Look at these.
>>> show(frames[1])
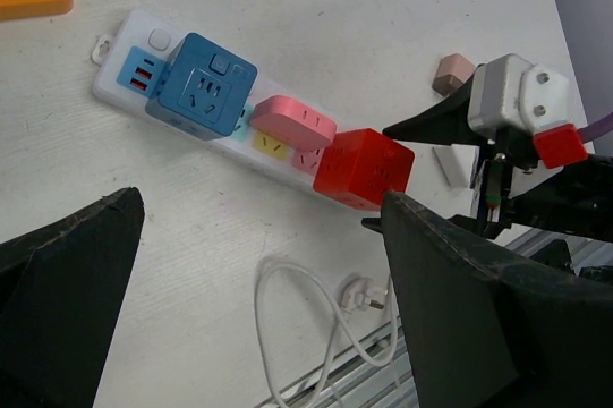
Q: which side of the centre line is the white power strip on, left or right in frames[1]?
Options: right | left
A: left
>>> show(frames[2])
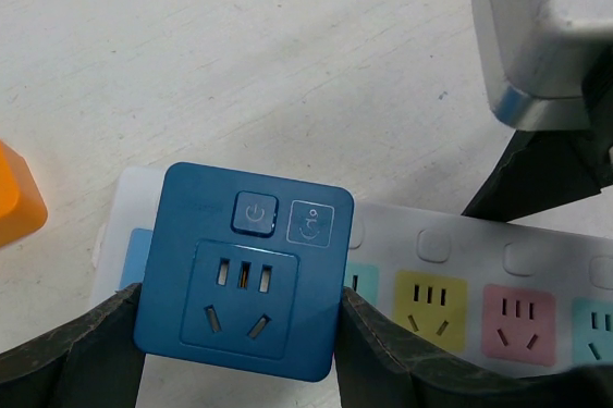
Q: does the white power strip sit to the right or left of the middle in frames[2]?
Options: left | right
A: right
